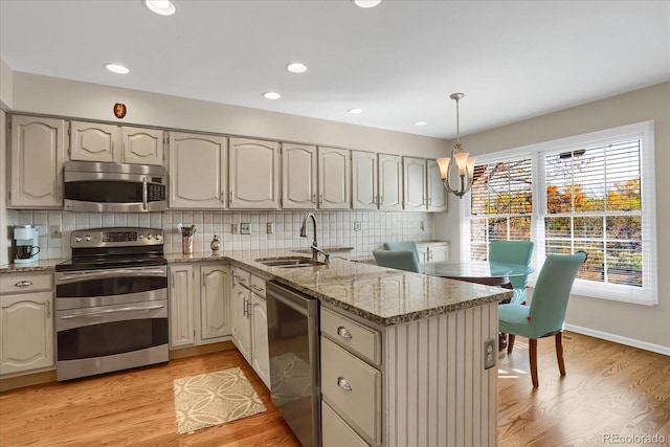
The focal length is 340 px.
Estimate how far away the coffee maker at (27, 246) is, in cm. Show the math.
Endpoints: (26, 225), (26, 263)
Actual size ≈ 30.9 cm
Size in the image = 263 − 225 = 38 px
Distance = focal length × actual size ÷ size in the image = 340 × 30.9 ÷ 38 = 276.5 cm
